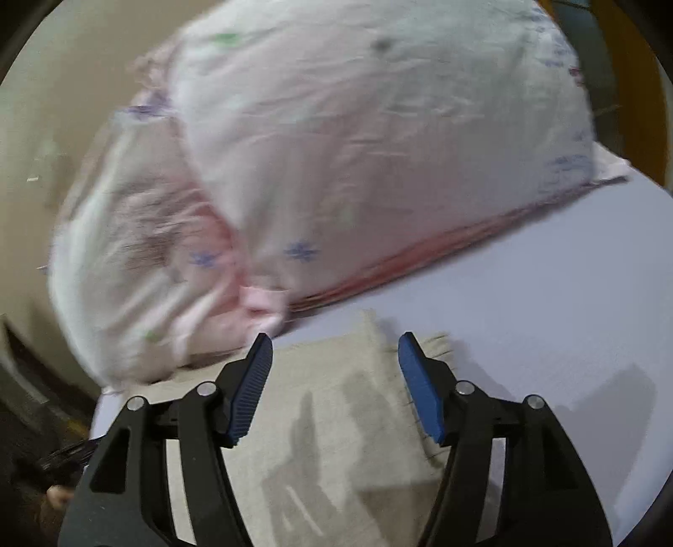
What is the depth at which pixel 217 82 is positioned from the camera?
0.155m

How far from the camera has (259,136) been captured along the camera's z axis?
16.7 cm

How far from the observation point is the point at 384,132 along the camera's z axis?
0.507ft

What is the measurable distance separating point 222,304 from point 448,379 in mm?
230

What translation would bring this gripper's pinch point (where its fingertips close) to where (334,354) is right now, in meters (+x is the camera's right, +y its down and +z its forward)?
(-0.001, 0.027, 0.081)

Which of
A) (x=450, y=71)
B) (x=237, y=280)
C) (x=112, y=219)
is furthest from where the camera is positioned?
(x=237, y=280)

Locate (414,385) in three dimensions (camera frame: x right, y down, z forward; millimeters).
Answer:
(32, 43, 93)

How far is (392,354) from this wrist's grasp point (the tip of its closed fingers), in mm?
71

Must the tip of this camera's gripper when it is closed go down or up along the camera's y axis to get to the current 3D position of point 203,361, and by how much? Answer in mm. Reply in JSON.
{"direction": "down", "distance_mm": 67}

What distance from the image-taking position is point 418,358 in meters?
0.097

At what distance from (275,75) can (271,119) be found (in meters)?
0.036

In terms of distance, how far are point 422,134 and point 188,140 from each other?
197 millimetres

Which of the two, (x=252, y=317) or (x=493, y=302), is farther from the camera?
(x=252, y=317)

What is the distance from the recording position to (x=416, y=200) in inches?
7.27

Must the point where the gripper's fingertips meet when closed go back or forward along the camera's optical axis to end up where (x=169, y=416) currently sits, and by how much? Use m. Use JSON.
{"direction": "back", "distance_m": 0.063}

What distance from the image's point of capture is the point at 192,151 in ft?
0.627

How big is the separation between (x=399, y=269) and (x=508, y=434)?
0.593 feet

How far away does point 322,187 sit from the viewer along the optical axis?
181 millimetres

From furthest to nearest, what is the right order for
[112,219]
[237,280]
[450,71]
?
[237,280] → [112,219] → [450,71]

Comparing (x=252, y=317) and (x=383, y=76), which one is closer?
(x=383, y=76)

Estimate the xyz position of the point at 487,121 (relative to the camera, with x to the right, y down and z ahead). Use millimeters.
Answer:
(110, -111, 138)

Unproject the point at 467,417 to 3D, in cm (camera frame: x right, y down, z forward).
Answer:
(4.0, 4.2, 6.2)

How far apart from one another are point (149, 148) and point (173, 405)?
23.8 centimetres

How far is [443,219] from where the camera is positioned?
196mm

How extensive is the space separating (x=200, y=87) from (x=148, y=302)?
20.9 centimetres

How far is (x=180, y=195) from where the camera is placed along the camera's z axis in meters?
0.206
